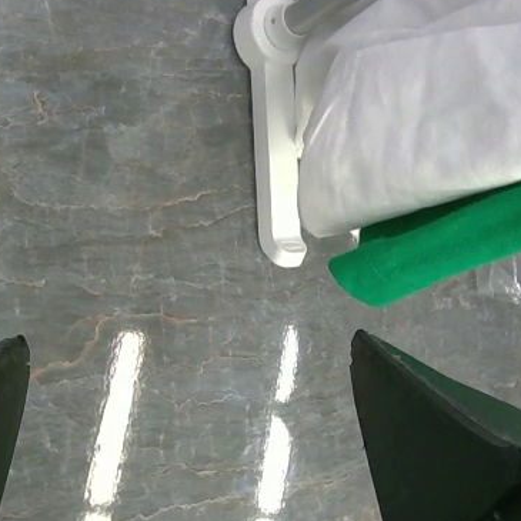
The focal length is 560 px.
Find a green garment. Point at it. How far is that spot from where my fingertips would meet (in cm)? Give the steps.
Where the fingertips would meet: pixel (187, 347), depth ≈ 14.9 cm
Green garment: pixel (408, 253), depth ≈ 19.0 cm
Ahead = object depth − fingertip depth = 19.0 − 14.9 = 4.1 cm
Right of the fingertips ≈ 7.5 cm
Down from the fingertips ≈ -2.7 cm
Straight-line distance = √(ahead² + right² + down²) = √(4.1² + 7.5² + (-2.7)²) = 9.0 cm
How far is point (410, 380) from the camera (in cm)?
11.3
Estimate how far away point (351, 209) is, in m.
0.206
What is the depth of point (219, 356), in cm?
45.4
